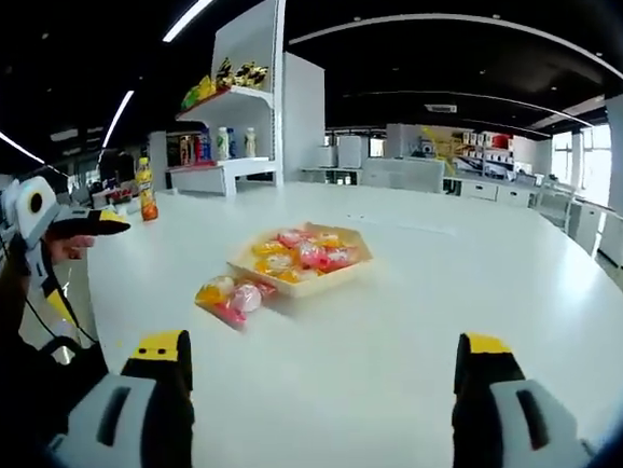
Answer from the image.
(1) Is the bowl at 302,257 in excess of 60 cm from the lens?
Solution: No
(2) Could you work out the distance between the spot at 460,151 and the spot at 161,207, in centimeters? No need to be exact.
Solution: ~741 cm
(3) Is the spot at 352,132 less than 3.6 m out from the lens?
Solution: No
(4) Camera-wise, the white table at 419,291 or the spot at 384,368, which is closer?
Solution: The spot at 384,368
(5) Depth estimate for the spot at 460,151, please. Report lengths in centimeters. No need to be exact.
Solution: ~552 cm
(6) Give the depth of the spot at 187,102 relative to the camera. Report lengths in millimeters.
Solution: ~1112 mm
